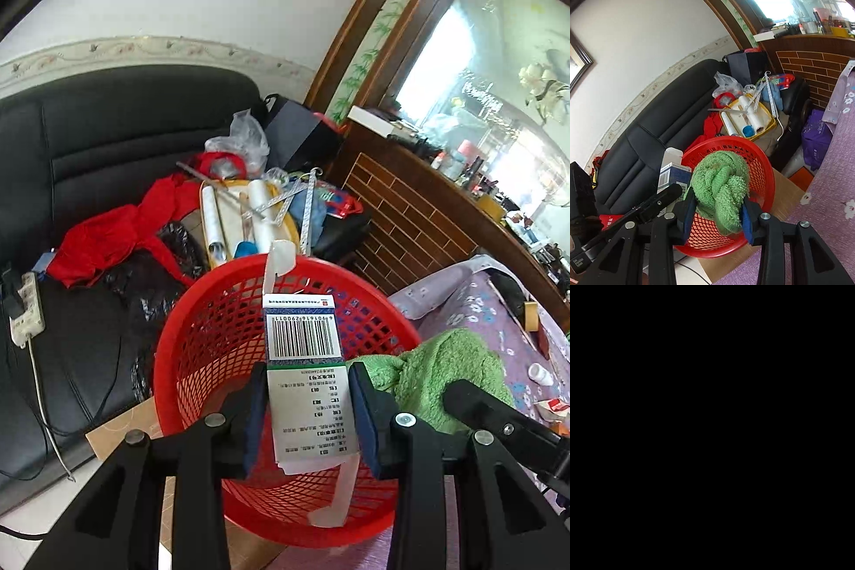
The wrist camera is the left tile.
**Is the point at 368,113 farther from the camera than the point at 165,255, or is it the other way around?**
point at 368,113

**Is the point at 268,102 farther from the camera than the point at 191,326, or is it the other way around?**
point at 268,102

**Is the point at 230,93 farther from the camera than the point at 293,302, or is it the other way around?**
point at 230,93

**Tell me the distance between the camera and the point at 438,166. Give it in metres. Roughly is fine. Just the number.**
0.80

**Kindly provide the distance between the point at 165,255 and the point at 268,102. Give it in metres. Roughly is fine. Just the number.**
0.77

